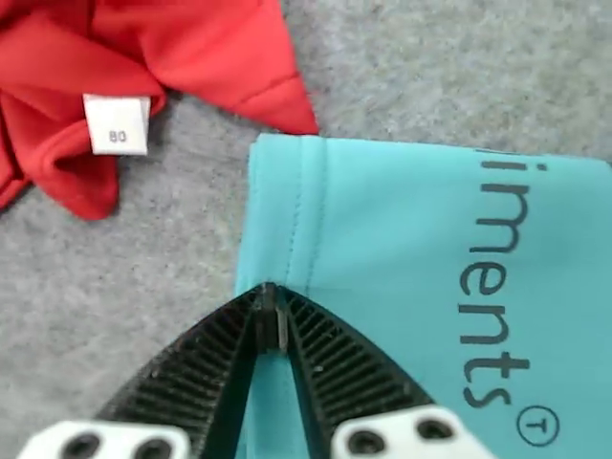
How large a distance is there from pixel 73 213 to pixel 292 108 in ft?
0.235

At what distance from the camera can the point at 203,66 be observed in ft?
0.408

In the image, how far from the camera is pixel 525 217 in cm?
12.1

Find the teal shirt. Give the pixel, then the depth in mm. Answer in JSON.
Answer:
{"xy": [403, 277], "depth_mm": 124}

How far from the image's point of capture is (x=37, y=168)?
119 mm

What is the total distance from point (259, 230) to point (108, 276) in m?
0.049

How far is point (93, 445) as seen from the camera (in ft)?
0.241

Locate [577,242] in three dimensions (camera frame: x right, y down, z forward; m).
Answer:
(0.078, 0.004, 0.122)

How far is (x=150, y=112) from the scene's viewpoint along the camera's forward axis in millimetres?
130

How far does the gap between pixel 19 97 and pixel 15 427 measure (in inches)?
3.87

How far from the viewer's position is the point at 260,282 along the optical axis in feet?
0.416

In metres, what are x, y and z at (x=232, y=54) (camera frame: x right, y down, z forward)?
(-0.018, -0.049, 0.123)

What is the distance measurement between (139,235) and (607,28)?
0.508ft

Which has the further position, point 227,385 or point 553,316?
point 553,316

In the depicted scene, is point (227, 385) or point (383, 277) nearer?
point (227, 385)

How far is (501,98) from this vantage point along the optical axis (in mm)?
131

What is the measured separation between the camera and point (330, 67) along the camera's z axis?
132 mm

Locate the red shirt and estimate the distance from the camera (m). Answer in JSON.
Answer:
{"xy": [142, 57], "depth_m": 0.128}

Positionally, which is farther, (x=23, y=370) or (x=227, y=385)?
(x=23, y=370)
